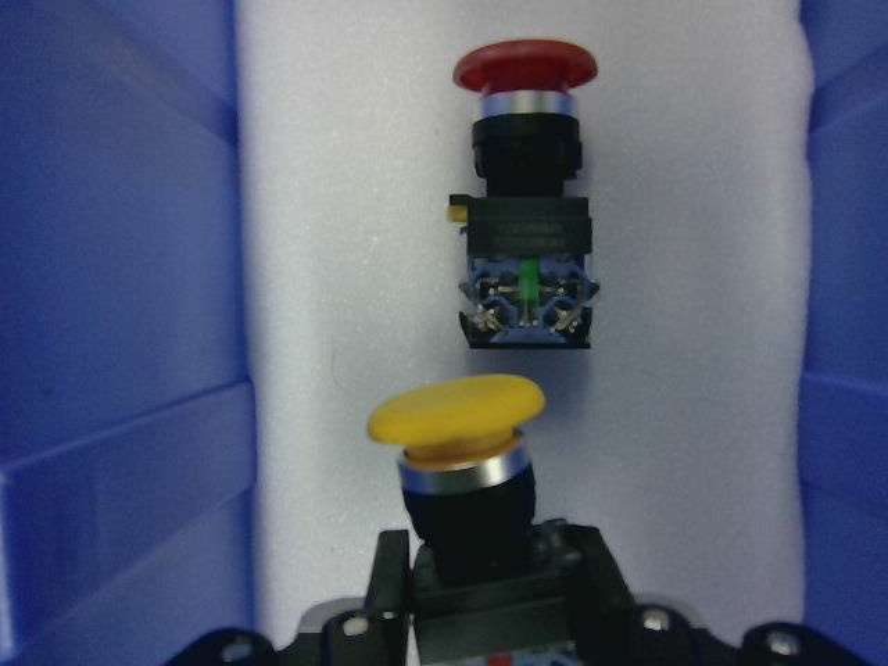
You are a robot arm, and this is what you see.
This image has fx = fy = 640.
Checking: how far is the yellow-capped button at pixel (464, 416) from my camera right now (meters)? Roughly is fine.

around 0.14m

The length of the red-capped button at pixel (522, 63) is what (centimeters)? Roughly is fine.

around 4cm

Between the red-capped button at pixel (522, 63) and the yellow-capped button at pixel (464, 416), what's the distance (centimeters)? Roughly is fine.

around 9cm

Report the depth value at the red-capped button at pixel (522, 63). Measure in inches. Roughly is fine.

around 6in

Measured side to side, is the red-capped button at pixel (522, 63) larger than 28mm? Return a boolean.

false

